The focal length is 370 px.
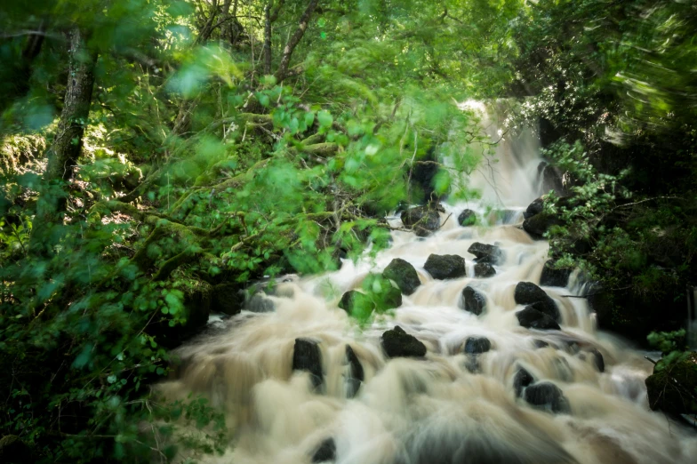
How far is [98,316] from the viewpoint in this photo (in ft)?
9.66

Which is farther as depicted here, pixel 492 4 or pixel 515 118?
pixel 515 118

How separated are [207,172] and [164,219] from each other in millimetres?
673

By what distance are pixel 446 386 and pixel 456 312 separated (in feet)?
8.04

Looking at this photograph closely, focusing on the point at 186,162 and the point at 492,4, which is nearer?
the point at 186,162

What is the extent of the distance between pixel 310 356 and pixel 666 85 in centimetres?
535

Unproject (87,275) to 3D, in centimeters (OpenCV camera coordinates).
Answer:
(-210, 35, 299)

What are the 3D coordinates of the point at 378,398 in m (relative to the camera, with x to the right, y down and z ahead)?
(0.42, 2.34, 5.23)

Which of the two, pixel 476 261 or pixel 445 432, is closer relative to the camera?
pixel 445 432

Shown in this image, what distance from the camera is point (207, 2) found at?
23.0 ft

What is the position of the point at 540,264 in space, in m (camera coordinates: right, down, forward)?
(4.44, 0.75, 8.62)

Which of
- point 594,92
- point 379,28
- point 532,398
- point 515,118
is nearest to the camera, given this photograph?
point 532,398

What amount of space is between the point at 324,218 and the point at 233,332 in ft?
13.4

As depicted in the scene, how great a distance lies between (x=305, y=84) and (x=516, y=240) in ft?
24.6

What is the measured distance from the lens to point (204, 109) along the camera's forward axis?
5508 mm

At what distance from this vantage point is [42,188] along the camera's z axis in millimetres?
3137

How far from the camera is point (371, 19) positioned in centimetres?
616

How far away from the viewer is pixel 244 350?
5949 millimetres

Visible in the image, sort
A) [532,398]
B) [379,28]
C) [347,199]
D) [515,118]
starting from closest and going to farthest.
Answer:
1. [347,199]
2. [532,398]
3. [379,28]
4. [515,118]

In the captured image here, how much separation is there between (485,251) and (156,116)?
7.86 meters

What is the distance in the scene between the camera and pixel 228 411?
195 inches

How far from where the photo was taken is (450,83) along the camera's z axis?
618 centimetres

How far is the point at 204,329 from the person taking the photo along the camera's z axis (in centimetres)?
654
